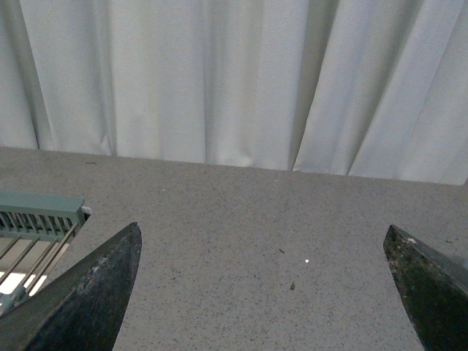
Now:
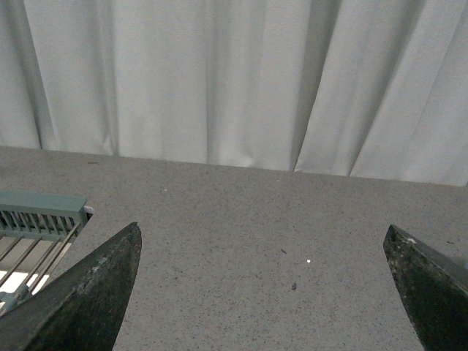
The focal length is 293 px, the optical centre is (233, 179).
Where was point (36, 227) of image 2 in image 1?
[34, 228]
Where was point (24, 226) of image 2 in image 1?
[21, 227]
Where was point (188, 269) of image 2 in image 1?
[186, 269]
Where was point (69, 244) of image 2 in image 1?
[67, 245]
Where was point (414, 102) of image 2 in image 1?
[412, 100]
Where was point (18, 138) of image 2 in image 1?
[15, 138]
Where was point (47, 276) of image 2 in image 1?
[45, 277]
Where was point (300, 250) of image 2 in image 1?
[298, 250]
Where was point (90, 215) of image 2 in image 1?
[88, 215]
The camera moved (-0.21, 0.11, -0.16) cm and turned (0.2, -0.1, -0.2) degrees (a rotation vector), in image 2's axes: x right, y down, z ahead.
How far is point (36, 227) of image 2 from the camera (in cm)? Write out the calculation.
In image 1: (34, 228)
Lens distortion: small
Without the rotation = (34, 228) rotated by (-0.2, 0.1, 0.2) degrees = (34, 228)
Disparity in x = 34 - 36 = -2 px, too small to triangulate
Depth by eye ~ 48.1 cm
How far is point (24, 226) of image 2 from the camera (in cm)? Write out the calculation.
In image 1: (21, 227)
Lens distortion: small
Without the rotation = (21, 227) rotated by (-0.2, 0.1, 0.2) degrees = (21, 227)
Disparity in x = 21 - 24 = -3 px, too small to triangulate
Depth by eye ~ 48.5 cm
